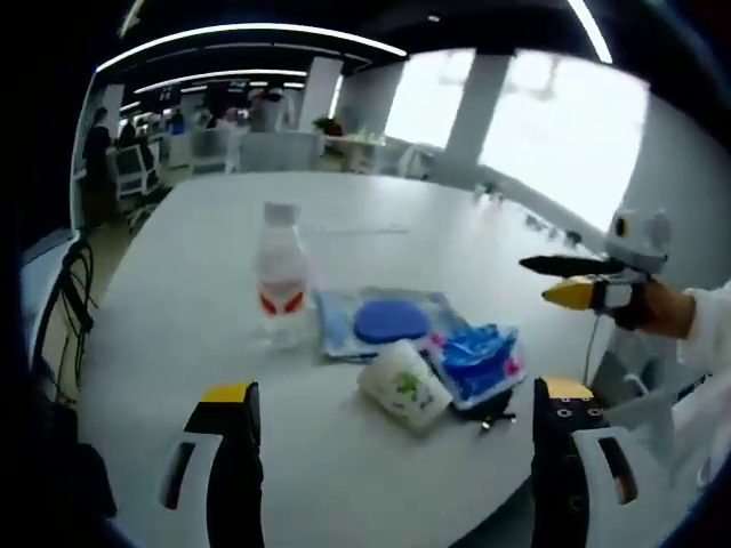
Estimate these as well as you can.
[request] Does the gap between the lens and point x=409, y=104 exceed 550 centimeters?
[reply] no
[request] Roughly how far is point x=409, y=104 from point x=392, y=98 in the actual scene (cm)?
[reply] 55.8 centimeters
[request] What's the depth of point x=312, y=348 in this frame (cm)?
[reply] 28.4 centimeters
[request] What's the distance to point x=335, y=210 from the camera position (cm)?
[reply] 65.1 centimeters
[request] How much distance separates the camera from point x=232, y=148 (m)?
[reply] 1.675 meters
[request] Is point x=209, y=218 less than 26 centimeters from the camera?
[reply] no
